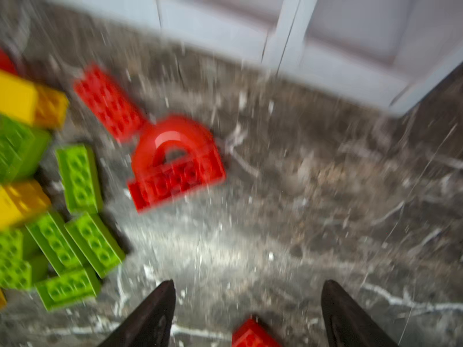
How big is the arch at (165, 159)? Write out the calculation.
True size ~ 8.7 cm
Edges: (133, 172), (214, 141)
Size in the image = sqrt((214 - 133)**2 + (172 - 141)**2) = 87 px
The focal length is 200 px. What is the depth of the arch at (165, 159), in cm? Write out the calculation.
Depth = focal length * true size / size in the image = 200 * 8.7 / 87 = 20.0 cm
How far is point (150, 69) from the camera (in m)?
0.199
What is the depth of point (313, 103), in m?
0.203
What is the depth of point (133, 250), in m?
0.230
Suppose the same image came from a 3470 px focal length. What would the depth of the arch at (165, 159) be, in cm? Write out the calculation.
Depth = focal length * true size / size in the image = 3470 * 8.7 / 87 = 347.0 cm
